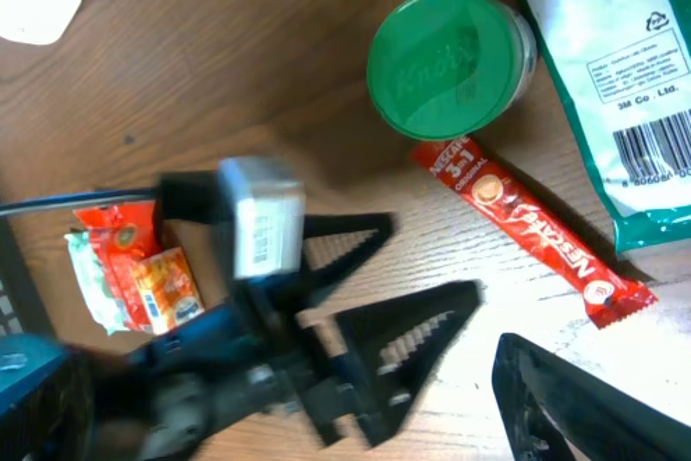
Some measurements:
**Is the red packet seen at (x=471, y=174) on the gripper's right or left side? Use a full sentence.**
To grasp the red packet seen at (x=471, y=174), the jaws have to slide right.

**Is the green-lidded jar on the gripper's right or left side? Use a full sentence.**
To grasp the green-lidded jar, the jaws have to slide right.

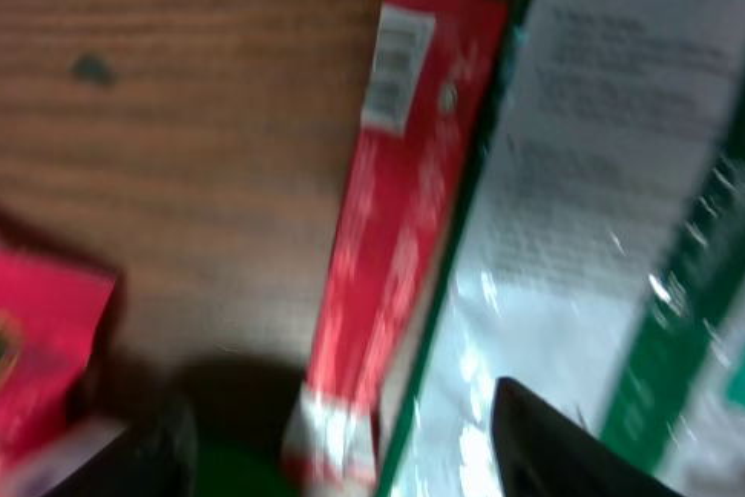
**Is the red packet seen at (x=439, y=26) on the gripper's right or left side? Use a full sentence.**
To grasp the red packet seen at (x=439, y=26), the jaws have to slide right.

**Is the package seen at (x=575, y=287) on the gripper's right or left side? Use a full sentence.**
To grasp the package seen at (x=575, y=287), the jaws have to slide right.

